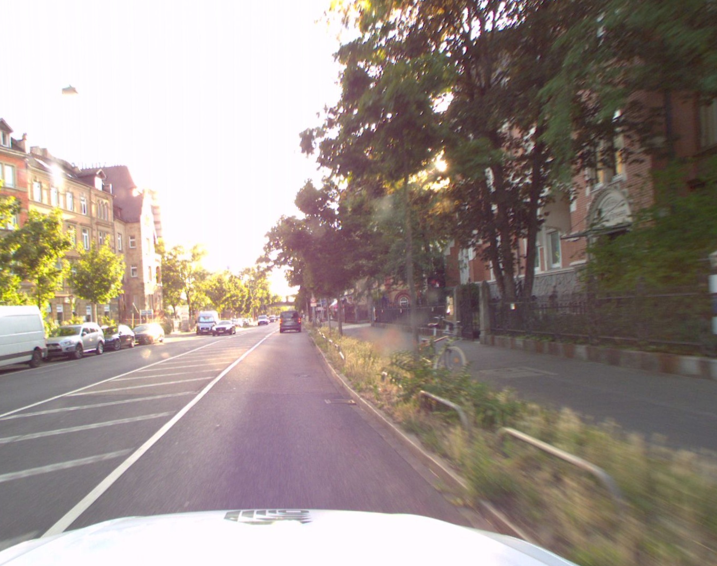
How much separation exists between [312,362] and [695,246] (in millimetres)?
10111

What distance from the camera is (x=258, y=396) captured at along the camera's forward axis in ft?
31.6

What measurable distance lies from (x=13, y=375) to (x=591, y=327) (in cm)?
1651

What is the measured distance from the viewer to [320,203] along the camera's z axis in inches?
808

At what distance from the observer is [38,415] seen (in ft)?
24.6

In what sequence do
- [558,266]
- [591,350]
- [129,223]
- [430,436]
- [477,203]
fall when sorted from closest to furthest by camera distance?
[430,436], [591,350], [477,203], [558,266], [129,223]

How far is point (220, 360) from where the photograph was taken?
17616 mm

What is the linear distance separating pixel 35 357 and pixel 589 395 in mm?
18889

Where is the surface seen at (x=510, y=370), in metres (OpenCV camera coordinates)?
(2.80, 1.69, 10.69)

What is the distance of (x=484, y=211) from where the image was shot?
1581 centimetres

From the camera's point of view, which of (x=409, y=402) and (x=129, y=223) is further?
(x=129, y=223)

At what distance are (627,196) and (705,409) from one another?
13229 millimetres

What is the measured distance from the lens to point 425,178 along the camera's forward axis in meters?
8.96

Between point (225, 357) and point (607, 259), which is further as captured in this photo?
point (225, 357)

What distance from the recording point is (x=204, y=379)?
40.3 feet

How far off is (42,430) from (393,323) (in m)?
27.6

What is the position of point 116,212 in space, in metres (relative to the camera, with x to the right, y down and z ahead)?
(-28.14, -8.14, 56.39)

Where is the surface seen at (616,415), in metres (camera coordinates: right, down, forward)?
(2.75, 1.46, 6.29)

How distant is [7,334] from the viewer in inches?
645

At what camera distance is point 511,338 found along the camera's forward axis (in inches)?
596

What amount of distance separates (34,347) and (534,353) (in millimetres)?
17408

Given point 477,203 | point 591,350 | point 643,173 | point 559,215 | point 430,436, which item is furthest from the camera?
point 559,215

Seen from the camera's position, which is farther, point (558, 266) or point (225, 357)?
point (558, 266)
